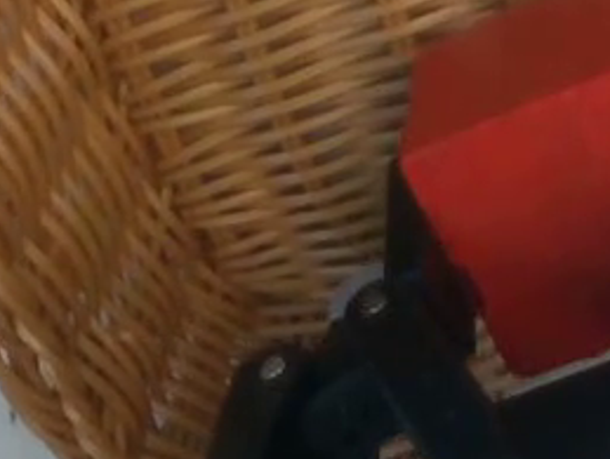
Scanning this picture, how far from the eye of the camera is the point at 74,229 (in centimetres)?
28.9

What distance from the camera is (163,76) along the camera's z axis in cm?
29.8

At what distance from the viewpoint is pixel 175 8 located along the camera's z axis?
29.1 centimetres

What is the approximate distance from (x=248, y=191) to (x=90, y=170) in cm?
3.5

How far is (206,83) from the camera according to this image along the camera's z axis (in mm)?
298

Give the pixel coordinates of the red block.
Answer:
[531, 48]

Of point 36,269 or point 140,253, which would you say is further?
point 140,253

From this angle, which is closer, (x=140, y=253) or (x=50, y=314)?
(x=50, y=314)

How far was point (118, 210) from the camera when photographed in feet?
0.988

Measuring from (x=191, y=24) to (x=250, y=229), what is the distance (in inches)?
1.88

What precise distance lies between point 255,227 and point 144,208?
0.96 inches

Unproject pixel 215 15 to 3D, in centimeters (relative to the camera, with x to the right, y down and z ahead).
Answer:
(-1.8, -4.2, 29.0)

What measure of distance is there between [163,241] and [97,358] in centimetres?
3.4

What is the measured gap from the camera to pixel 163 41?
295mm

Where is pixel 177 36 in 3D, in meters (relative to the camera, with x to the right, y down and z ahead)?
(-0.025, -0.039, 0.293)

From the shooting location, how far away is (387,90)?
29.5 centimetres

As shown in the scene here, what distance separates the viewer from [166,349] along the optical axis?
1.014 feet
